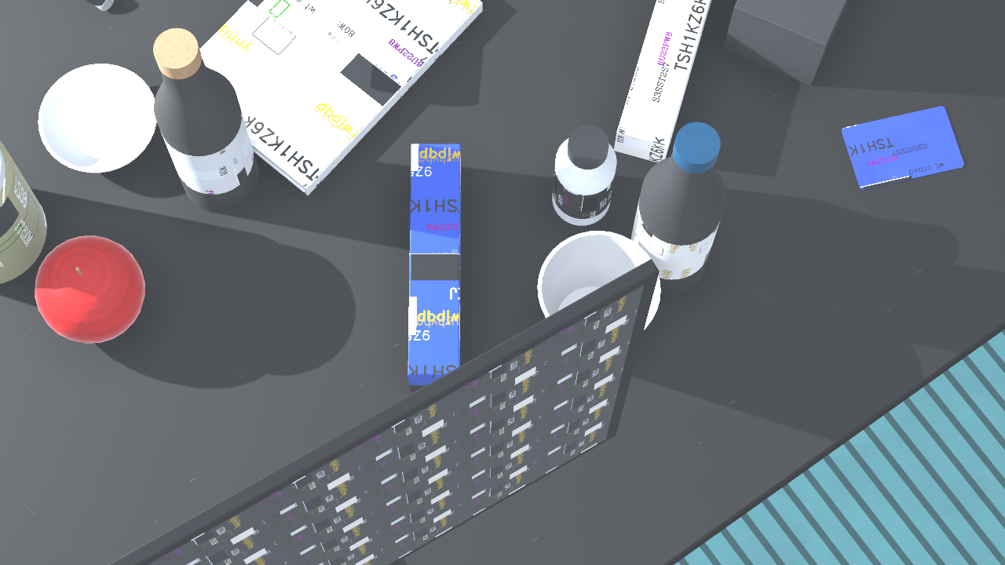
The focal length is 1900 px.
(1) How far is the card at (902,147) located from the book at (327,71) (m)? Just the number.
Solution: 0.46
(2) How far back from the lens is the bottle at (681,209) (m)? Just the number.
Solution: 1.31
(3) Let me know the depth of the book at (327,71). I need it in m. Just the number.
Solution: 1.50
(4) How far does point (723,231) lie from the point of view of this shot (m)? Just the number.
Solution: 1.48
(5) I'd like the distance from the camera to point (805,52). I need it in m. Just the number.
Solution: 1.47
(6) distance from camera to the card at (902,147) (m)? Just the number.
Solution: 1.50
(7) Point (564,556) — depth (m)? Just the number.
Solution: 1.39
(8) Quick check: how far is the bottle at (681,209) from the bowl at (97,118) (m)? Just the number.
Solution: 0.49
